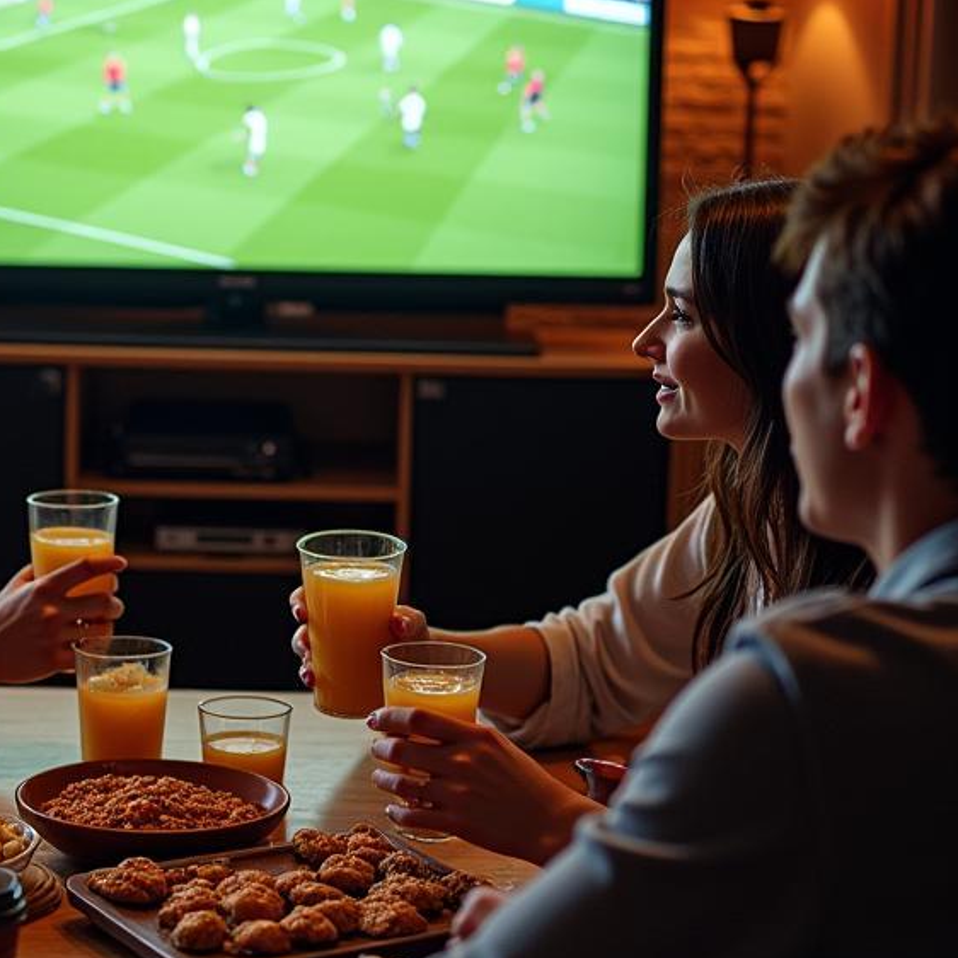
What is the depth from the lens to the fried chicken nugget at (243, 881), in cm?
189.7
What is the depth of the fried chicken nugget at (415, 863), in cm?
196.4
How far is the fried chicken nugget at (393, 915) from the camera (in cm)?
182.8
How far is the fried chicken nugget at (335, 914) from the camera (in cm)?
182.9
